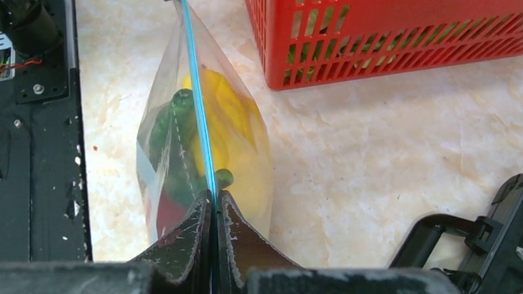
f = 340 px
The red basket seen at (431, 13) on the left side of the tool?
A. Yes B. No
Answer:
B
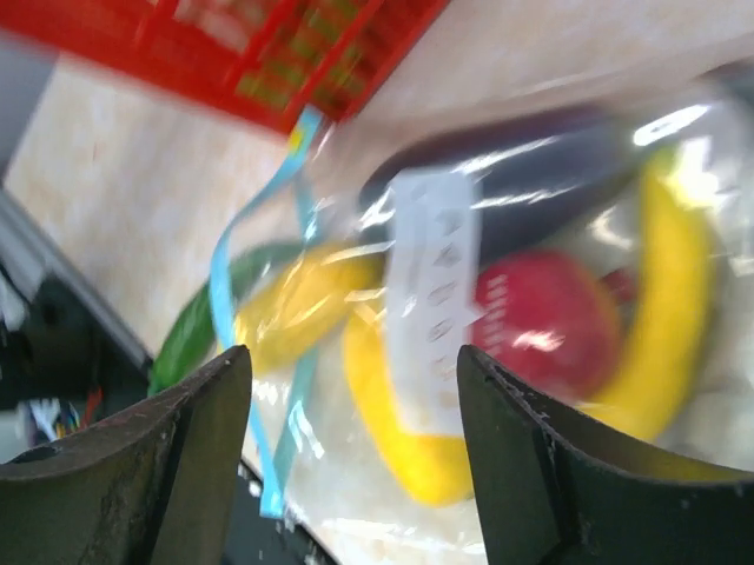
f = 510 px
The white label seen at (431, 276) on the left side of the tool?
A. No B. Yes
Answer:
A
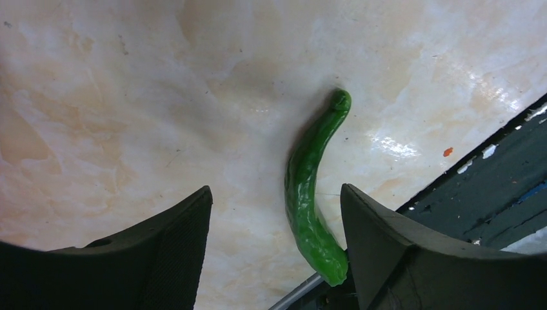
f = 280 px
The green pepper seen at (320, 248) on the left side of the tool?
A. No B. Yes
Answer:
A
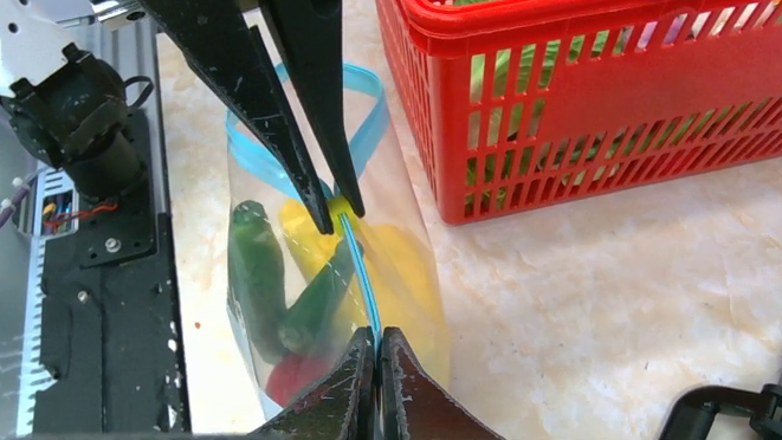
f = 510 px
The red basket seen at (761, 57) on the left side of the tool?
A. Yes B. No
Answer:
B
